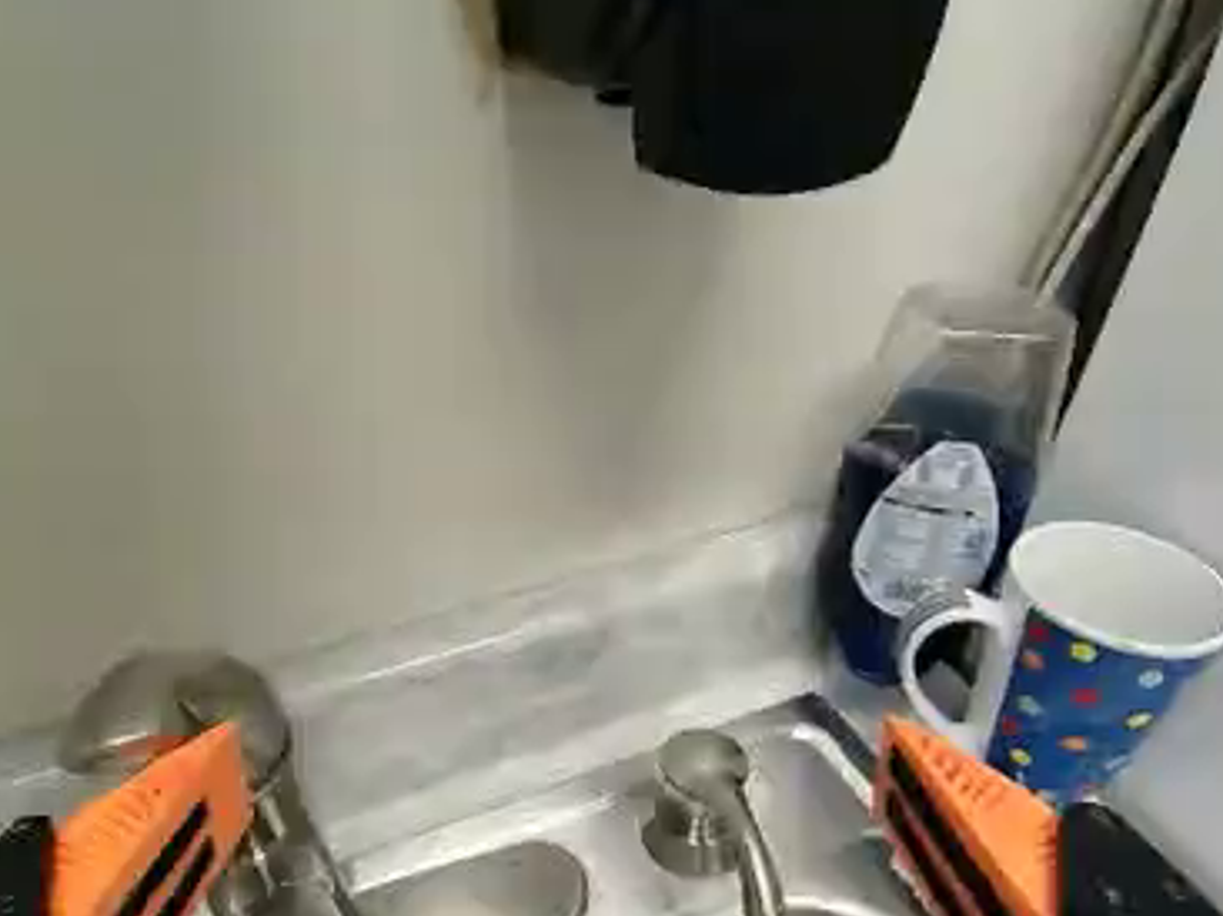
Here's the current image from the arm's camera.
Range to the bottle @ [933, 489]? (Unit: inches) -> 14.8 inches
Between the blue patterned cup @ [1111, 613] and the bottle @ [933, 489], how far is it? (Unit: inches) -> 3.5 inches
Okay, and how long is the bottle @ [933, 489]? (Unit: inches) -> 8.5 inches
